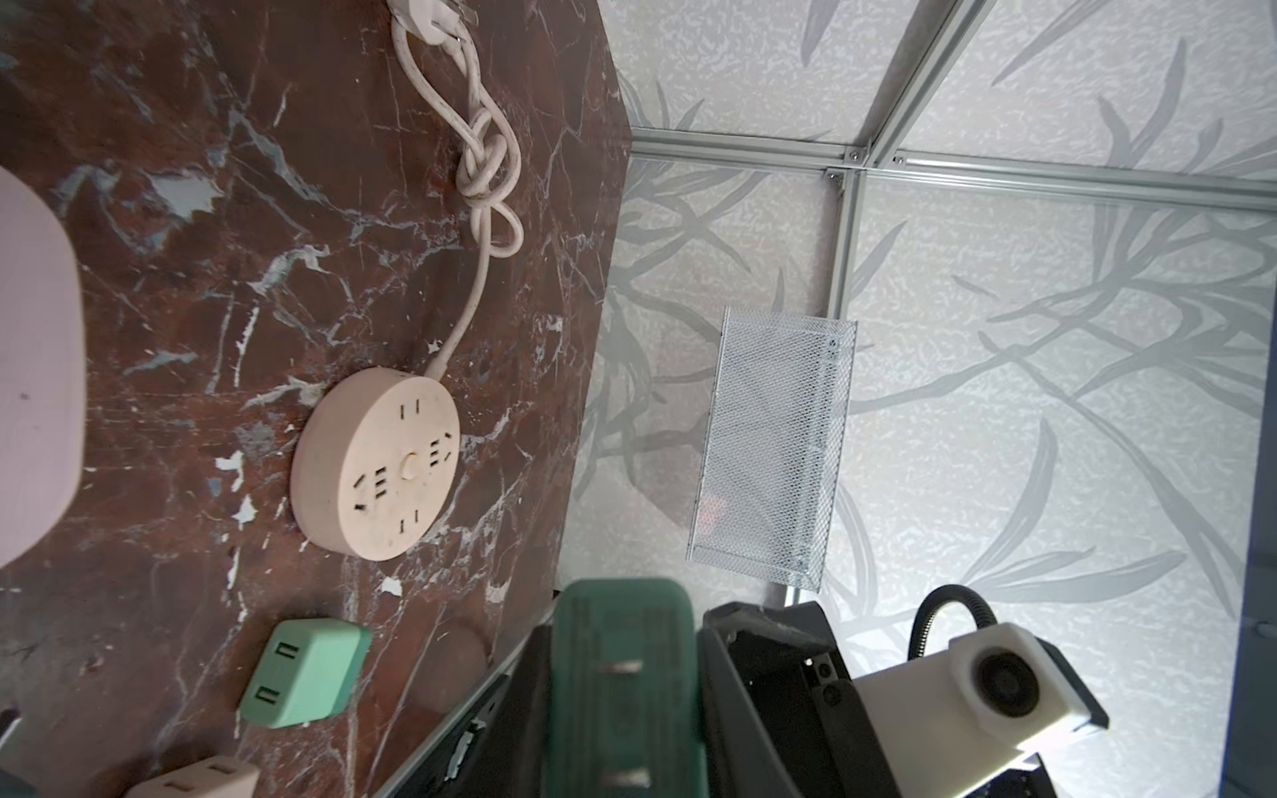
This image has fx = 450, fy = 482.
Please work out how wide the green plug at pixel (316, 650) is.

~1.9 inches

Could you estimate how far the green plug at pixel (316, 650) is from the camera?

~8.8 inches

